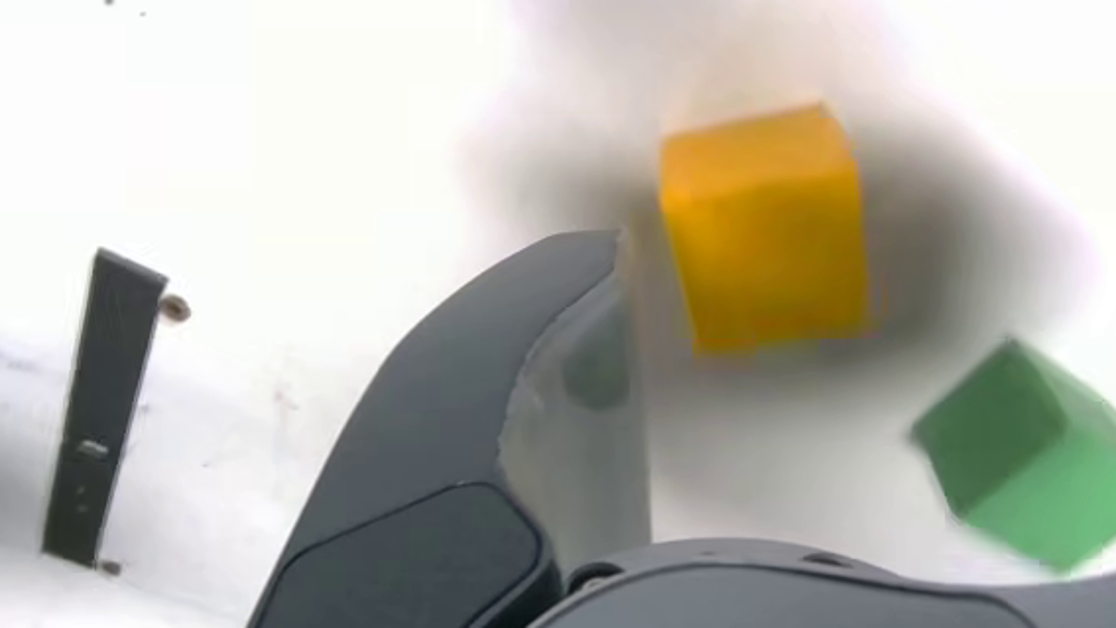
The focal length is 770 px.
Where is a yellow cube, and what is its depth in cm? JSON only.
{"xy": [762, 189], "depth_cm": 15.5}
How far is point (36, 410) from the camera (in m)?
0.249
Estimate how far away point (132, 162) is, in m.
0.200
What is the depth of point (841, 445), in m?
0.242
